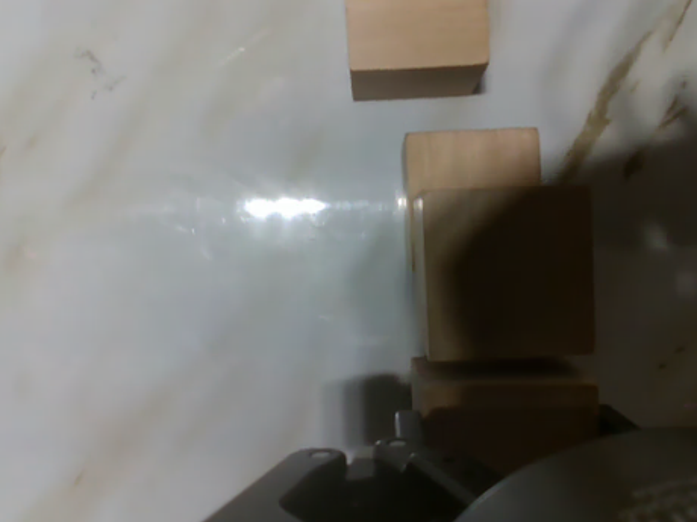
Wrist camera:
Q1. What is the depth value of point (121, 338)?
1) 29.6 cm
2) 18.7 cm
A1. 1) 29.6 cm

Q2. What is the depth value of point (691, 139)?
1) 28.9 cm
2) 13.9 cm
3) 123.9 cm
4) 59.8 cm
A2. 1) 28.9 cm

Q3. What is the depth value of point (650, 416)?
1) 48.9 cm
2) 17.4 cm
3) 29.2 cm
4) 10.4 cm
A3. 3) 29.2 cm

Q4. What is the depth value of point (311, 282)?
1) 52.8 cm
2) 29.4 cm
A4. 2) 29.4 cm

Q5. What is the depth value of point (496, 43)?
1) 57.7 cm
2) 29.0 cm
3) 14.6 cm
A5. 2) 29.0 cm

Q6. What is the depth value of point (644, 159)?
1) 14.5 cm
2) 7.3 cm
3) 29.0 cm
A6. 3) 29.0 cm

